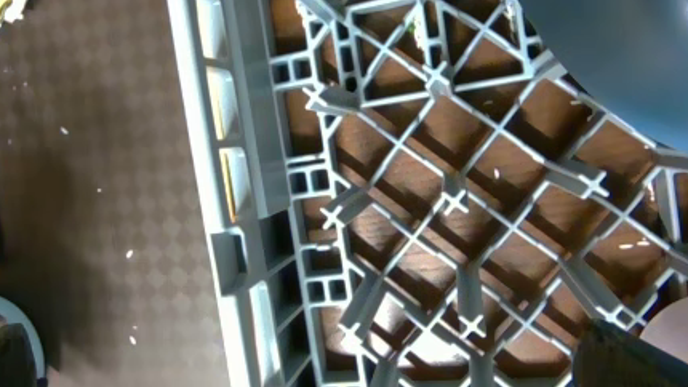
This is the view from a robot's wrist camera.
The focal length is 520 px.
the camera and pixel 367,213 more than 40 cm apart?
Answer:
No
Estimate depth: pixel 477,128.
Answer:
Approx. 30 cm
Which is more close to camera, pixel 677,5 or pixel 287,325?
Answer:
Pixel 677,5
